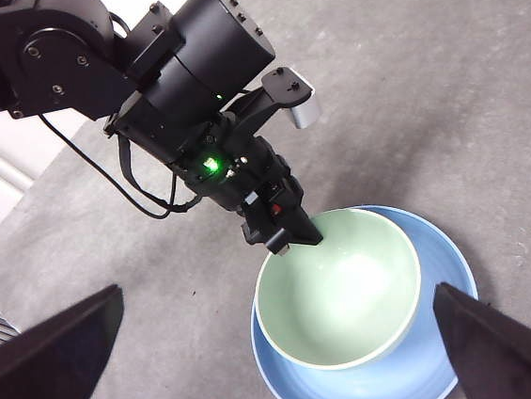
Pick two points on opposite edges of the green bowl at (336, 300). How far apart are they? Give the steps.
Physical size ≈ 13.6 cm
Opposite edges: (275, 348), (407, 237)
Apparent size = √((407 − 275)² + (348 − 237)²) = 172 px
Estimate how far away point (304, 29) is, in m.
0.690
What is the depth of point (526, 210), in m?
0.376
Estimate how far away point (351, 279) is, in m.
0.380
